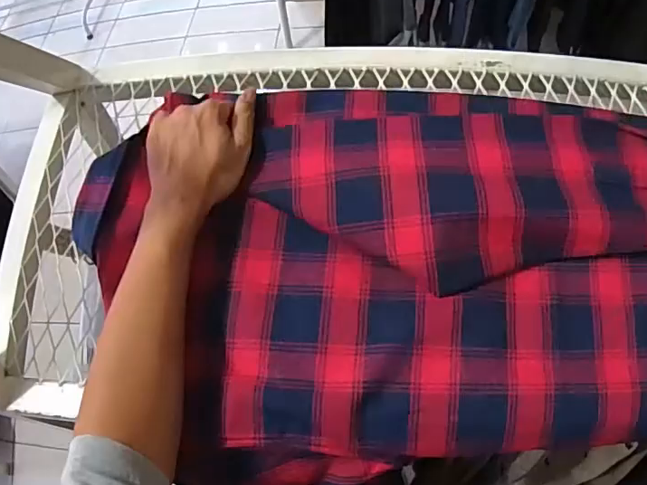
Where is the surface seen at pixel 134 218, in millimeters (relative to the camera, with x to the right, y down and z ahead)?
(-179, -23, 501)

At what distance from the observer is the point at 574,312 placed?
43.3cm

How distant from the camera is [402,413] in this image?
41.6cm

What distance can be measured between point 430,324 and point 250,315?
0.147 m

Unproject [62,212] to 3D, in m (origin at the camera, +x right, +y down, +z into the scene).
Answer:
(-0.280, -0.033, 0.544)

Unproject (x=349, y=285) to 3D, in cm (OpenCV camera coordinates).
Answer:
(2.1, 3.6, 45.8)

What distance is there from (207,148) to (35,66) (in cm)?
28.2

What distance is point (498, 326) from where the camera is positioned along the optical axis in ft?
1.419

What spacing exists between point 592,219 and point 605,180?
56 mm

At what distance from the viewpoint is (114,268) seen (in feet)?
1.553

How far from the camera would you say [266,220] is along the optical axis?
19.04 inches

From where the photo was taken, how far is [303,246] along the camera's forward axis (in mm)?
478

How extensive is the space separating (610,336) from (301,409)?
0.267m

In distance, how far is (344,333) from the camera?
0.439m

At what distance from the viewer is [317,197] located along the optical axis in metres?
0.472

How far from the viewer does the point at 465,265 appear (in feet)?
1.453

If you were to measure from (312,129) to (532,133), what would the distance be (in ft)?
0.667
